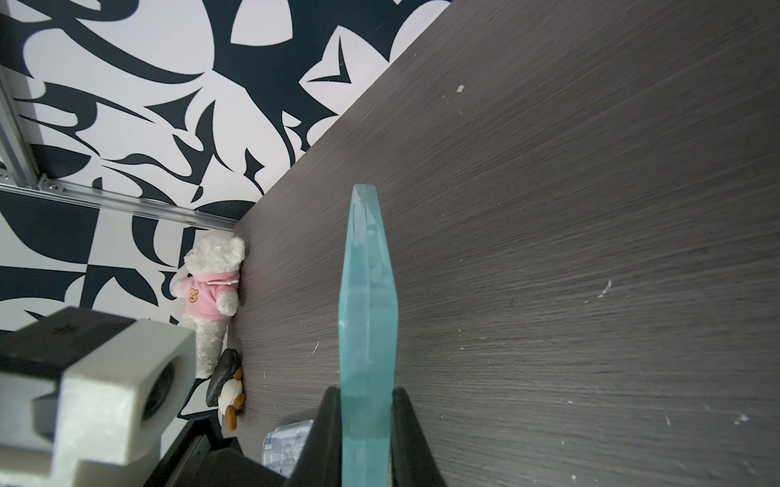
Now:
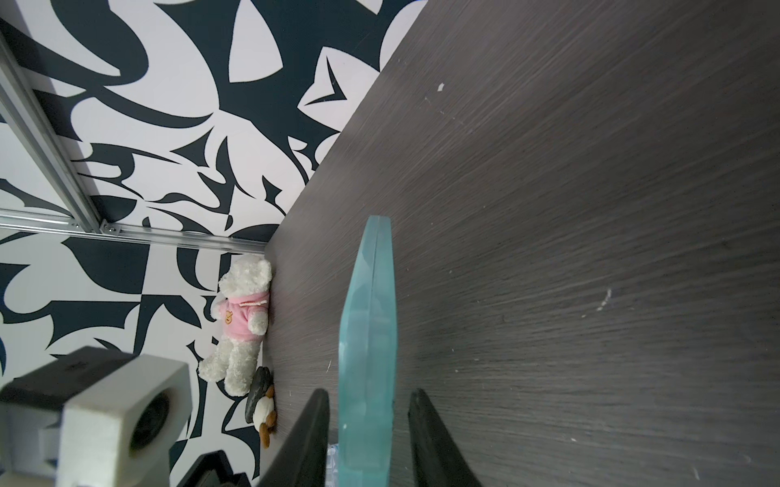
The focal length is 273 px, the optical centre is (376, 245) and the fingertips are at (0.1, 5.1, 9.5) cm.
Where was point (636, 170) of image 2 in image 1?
[640, 185]
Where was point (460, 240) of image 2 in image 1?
[473, 232]
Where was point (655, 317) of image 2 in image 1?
[645, 304]
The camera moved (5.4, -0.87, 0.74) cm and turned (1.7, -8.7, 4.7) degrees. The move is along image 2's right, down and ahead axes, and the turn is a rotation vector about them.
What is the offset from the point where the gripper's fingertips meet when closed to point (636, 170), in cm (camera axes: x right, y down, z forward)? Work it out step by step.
Match in image 1: (640, 185)
Lens distortion: small
With the camera's turn undone = (640, 185) rotated by (-1.7, 8.7, -4.7) degrees = (725, 156)
Parallax in x = 725 − 636 = 89 px
Pixels from centre = 725 − 376 = 349 px
Depth = (focal length × move right − pixels from centre × move ahead) / parallax = (273 × 5.4 − 349 × 0.74) / 89 = (1474.2 − 258.26) / 89 = 1215.94 / 89 = 13.7 cm
Right of the camera ≈ 13.1 cm
Down from the camera ≈ -3.5 cm
Offset = (right, down, depth) − fingertips = (13.1, -3.5, 13.7) − (0.1, 5.1, 9.5) = (13.0, -8.6, 4.2) cm
Between the fingers? no
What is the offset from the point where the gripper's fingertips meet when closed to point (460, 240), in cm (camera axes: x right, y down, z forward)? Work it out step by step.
Match in image 1: (473, 232)
Lens distortion: small
With the camera's turn undone = (473, 232) rotated by (-1.7, 8.7, -4.7) degrees = (521, 229)
Parallax in x = 521 − 460 = 61 px
Pixels from centre = 521 − 376 = 145 px
Depth = (focal length × move right − pixels from centre × move ahead) / parallax = (273 × 5.4 − 145 × 0.74) / 61 = (1474.2 − 107.3) / 61 = 1366.9 / 61 = 22.4 cm
Right of the camera = (x − centre x) × depth / focal length = (460 − 376) × 22.4 / 273 = 6.9 cm
Down from the camera = (y − centre y) × depth / focal length = (240 − 245) × 22.4 / 273 = -0.4 cm
Offset = (right, down, depth) − fingertips = (6.9, -0.4, 22.4) − (0.1, 5.1, 9.5) = (6.8, -5.5, 12.9) cm
Between the fingers? no
